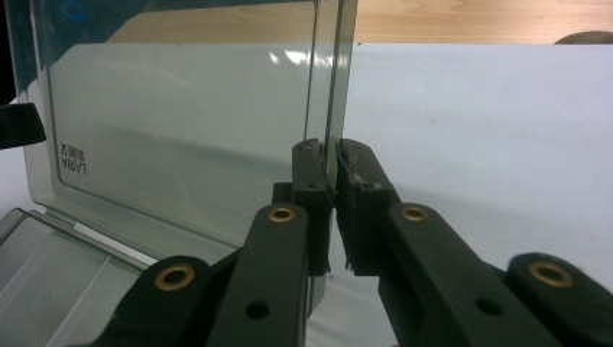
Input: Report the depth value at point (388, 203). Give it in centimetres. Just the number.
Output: 7.9
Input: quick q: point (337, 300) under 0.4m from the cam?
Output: yes
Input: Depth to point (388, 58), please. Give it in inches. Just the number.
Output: 9.1
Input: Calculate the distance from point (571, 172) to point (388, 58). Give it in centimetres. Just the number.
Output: 13.4
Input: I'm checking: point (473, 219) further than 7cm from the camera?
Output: yes
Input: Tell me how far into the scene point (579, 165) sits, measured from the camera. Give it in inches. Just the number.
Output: 5.9
